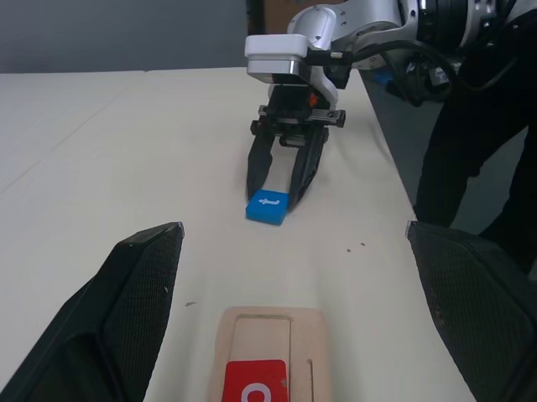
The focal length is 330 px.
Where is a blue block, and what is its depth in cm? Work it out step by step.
Location: (267, 207)
Edges: (249, 202), (286, 210)
Size in the image = sqrt((286 - 249)^2 + (210 - 202)^2) = 38 px
Physical size: about 3.4 cm
Distance from the camera = focal length * physical size / size in the image = 330 * 3.4 / 38 = 29.5 cm
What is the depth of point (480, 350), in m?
0.07
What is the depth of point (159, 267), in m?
0.08
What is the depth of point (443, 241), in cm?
8.4
